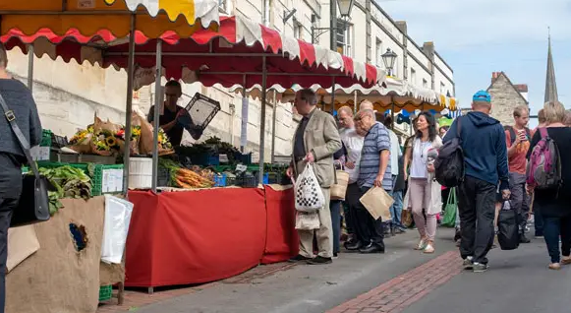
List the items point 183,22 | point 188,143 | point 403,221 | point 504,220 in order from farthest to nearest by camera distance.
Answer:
point 403,221, point 188,143, point 504,220, point 183,22

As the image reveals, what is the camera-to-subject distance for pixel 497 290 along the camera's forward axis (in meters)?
8.76

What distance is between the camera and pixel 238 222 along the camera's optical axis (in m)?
9.63

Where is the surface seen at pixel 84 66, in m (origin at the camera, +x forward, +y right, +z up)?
(15.91, -3.35, 1.49)

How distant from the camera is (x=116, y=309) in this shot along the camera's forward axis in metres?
7.58

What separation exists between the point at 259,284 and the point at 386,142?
3371mm

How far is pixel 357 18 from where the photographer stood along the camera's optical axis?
39522 millimetres

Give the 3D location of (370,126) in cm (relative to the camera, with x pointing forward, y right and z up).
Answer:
(1199, 106, 37)

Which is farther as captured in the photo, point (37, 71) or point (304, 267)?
point (37, 71)

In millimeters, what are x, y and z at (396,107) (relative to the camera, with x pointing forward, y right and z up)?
(19178, 2219, 972)

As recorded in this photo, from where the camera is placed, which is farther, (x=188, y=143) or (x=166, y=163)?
(x=188, y=143)

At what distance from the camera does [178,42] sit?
10466 mm

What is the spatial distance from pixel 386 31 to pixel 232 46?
34.0 meters

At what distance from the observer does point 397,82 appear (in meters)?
16.9

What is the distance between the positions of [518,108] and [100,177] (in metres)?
7.31

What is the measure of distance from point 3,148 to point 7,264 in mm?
1011

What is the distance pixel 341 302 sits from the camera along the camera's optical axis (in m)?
8.22

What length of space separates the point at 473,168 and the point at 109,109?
853cm

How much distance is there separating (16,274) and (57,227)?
1.59 ft

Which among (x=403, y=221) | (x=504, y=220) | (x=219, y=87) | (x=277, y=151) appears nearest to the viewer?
(x=504, y=220)

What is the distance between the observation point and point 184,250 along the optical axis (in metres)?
8.62

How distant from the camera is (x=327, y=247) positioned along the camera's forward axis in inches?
421

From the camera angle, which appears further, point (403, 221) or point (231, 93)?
point (231, 93)
